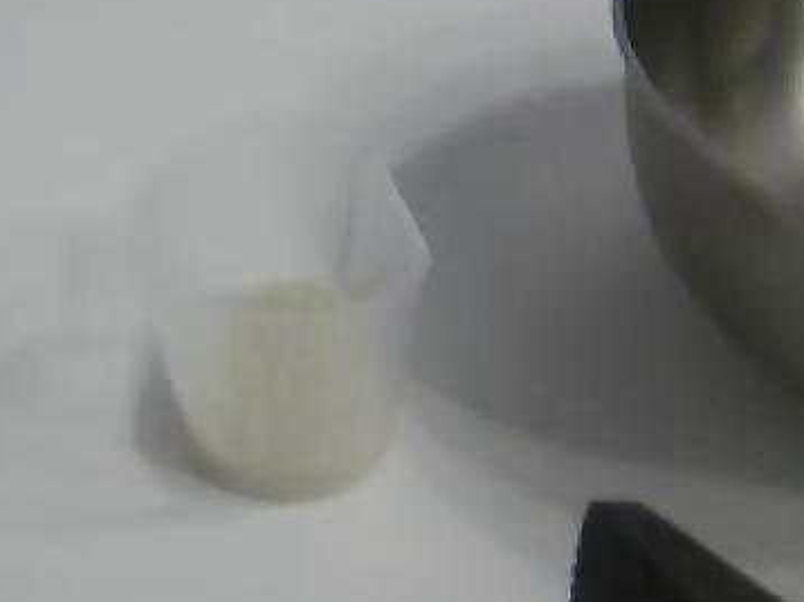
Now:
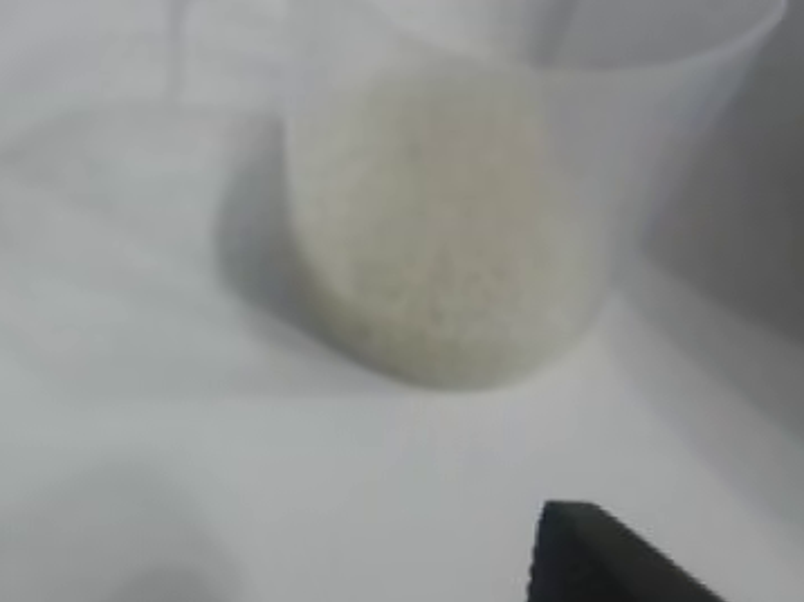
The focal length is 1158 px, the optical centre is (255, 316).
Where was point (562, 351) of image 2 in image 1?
[377, 466]
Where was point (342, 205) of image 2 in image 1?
[199, 390]
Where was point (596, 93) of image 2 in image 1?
[326, 307]
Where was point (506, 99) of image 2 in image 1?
[272, 318]
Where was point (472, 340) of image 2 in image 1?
[305, 468]
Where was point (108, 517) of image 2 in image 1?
out of view
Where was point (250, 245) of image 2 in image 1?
[156, 422]
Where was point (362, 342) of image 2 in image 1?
[236, 480]
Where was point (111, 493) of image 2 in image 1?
out of view
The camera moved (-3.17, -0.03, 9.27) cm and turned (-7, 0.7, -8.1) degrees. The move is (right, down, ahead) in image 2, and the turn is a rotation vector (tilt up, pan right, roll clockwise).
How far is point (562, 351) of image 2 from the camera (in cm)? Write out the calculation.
In image 1: (377, 466)
Lens distortion: small
With the camera's turn undone = (377, 466) rotated by (7, -0.7, 8.1) degrees = (350, 339)
Shift in x = 350 - 562 = -212 px
Pixels from centre = 350 - 255 = 95 px
Depth = (focal length × move right - pixels from centre × move ahead) / shift = (1158 × (-3.17) - 95 × 9.27) / (-212) = (-3670.86 - 880.65) / (-212) = -4551.51 / (-212) = 21.5 cm
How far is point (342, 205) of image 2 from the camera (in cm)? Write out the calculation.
In image 1: (199, 390)
Lens distortion: small
With the camera's turn undone = (199, 390) rotated by (7, -0.7, 8.1) degrees = (185, 239)
Shift in x = 185 - 342 = -157 px
Pixels from centre = 185 - 255 = -70 px
Depth = (focal length × move right - pixels from centre × move ahead) / shift = (1158 × (-3.17) - (-70) × 9.27) / (-157) = (-3670.86 - (-648.9)) / (-157) = -3021.96 / (-157) = 19.2 cm
